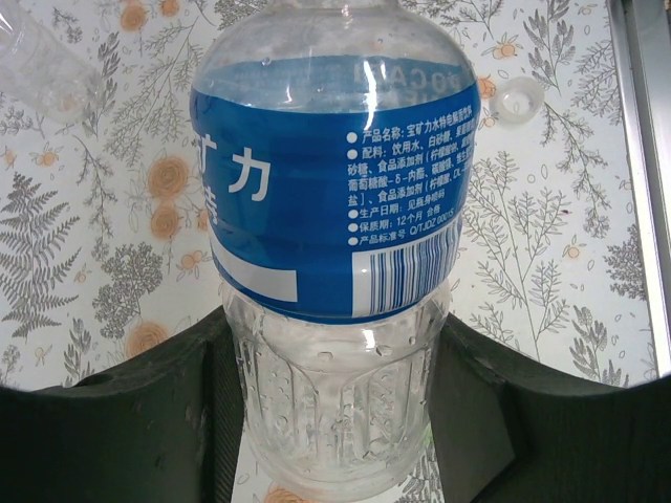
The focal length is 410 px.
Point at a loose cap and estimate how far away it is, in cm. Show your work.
Pixel: (519, 100)
Endpoints: (493, 113), (542, 88)
Size in the image = √((542 - 493)² + (113 - 88)²) = 55 px
Physical size ≈ 4.3 cm
Distance = focal length × physical size / size in the image = 410 × 4.3 / 55 = 32.1 cm
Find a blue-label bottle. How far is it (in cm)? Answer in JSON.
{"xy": [336, 189], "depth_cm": 7.2}
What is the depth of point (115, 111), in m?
0.386
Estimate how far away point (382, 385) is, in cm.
10.6
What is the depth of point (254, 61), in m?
0.075
